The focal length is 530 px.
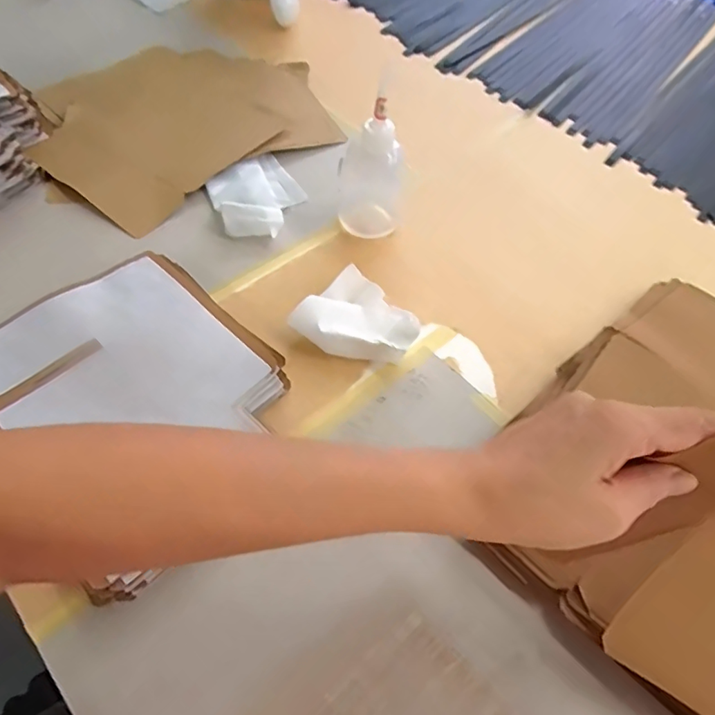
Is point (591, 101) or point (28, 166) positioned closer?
point (28, 166)

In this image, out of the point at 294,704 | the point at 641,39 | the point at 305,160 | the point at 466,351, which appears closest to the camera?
the point at 294,704

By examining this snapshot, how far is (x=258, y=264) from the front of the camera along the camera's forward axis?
21.07 inches

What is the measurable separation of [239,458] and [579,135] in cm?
64.3

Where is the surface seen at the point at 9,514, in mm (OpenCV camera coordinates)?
(-136, 62, 209)

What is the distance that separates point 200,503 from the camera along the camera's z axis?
23.9 cm

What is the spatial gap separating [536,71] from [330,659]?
780mm

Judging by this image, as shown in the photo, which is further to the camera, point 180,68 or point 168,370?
point 180,68

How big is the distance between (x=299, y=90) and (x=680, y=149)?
490 mm

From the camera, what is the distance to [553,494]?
0.784ft

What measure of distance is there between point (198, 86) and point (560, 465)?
2.119ft

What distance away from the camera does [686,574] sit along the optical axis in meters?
0.304

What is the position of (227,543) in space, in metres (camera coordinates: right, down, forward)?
(-0.061, 0.088, 0.253)

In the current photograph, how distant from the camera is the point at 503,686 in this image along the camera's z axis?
345 millimetres

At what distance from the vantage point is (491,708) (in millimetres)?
338

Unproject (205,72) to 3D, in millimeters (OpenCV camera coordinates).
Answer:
(-197, -368, 688)

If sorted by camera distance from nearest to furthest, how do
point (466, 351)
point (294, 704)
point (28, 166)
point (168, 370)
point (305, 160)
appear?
1. point (294, 704)
2. point (168, 370)
3. point (466, 351)
4. point (28, 166)
5. point (305, 160)

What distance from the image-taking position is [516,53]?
2.580 ft

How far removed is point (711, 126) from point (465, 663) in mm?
735

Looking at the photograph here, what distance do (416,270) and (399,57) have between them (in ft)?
1.321

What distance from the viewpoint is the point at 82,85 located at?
2.195ft

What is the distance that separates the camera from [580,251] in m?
0.584

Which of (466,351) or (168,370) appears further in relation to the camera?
(466,351)
